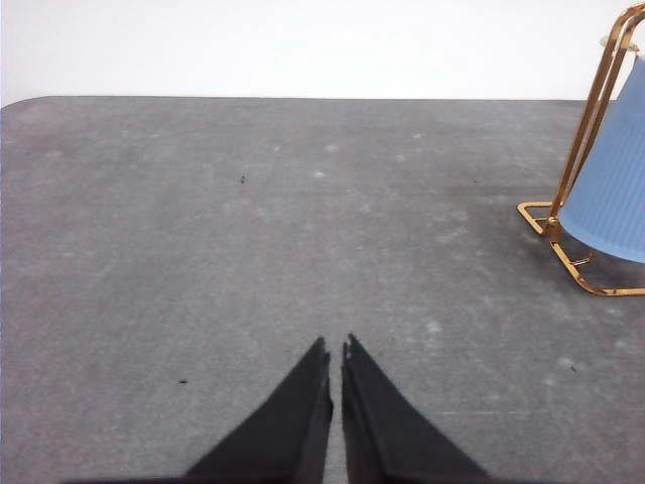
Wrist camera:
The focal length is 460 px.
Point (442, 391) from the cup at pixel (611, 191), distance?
Around 16.2cm.

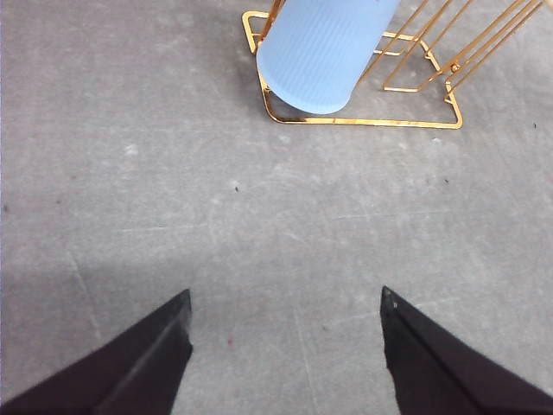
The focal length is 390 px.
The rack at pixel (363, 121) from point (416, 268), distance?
Around 15.0cm.

